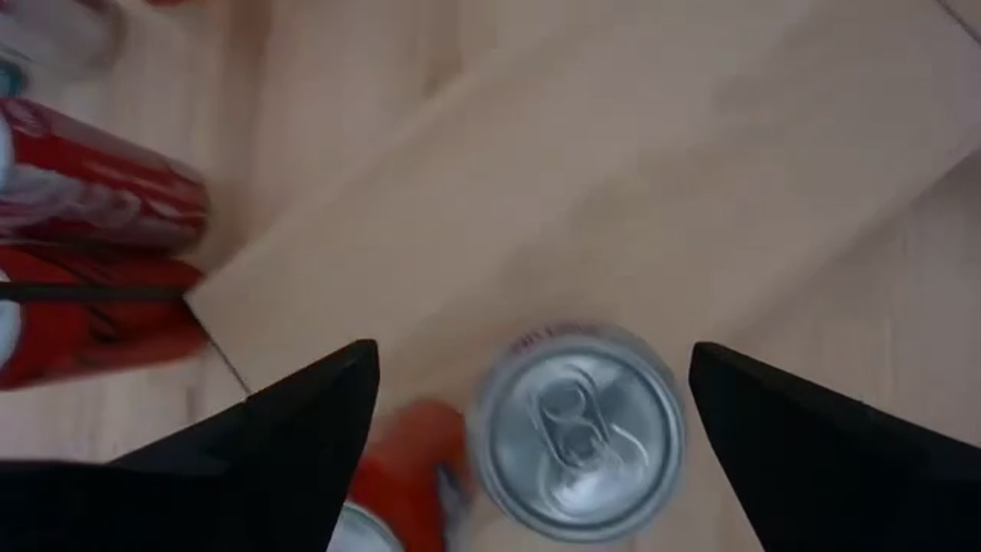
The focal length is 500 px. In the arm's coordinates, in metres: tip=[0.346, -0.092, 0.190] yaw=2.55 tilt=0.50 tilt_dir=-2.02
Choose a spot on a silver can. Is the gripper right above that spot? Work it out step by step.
Silver can: at (580, 450)
Going straight down, the gripper lands at: (538, 364)
Error right in the picture ≈ 0.010 m
Error up in the picture ≈ -0.022 m
Picture right, in the arm's axes = (cos(yaw), sin(yaw)) = (cos(2.55), sin(2.55)) = (-0.830, 0.558)
Picture up, in the arm's axes = (-sin(yaw), cos(yaw)) = (-0.558, -0.830)
Move = error right * picture right + error up * picture up = 0.010 * (-0.830, 0.558) + (-0.022) * (-0.558, -0.830) = (0.004, 0.024) m
Target = tip + move = (0.346, -0.092) + (0.004, 0.024) = (0.350, -0.068) m
Distance to move = sqrt(0.004^2 + 0.024^2) = 0.024 m
Lined up (within 0.02 m)? 0.024 >= 0.02, so no
